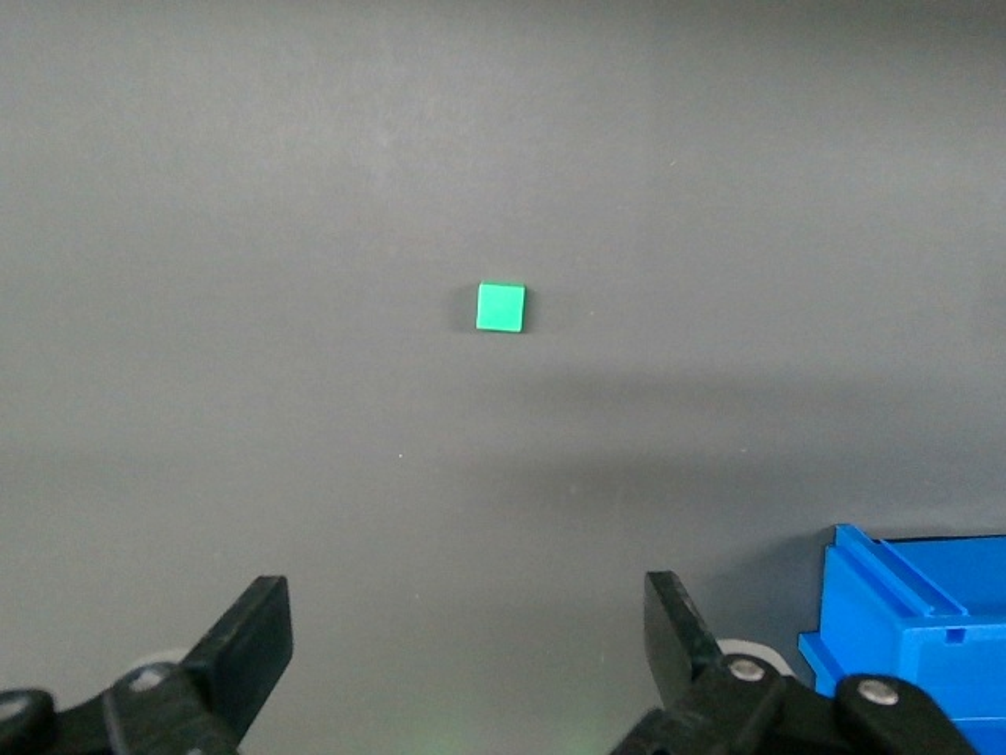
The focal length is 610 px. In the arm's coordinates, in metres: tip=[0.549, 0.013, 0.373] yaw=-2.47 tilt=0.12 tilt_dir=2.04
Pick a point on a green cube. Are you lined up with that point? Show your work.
Green cube: at (500, 299)
Spot straight below the gripper: (506, 366)
Error right in the picture: about -0.003 m
Error up in the picture: about 0.059 m
Picture right, in the arm's axes = (cos(yaw), sin(yaw)) = (cos(-2.47), sin(-2.47)) = (-0.783, -0.622)
Picture up, in the arm's axes = (-sin(yaw), cos(yaw)) = (0.622, -0.783)
Move = error right * picture right + error up * picture up = -0.003 * (-0.783, -0.622) + 0.059 * (0.622, -0.783) = (0.039, -0.044) m
New position = tip + move = (0.549, 0.013) + (0.039, -0.044) = (0.588, -0.031) m
Length of the move = sqrt(0.039^2 + (-0.044)^2) = 0.059 m
Lined up (within 0.02 m)? 0.059 >= 0.02, so no
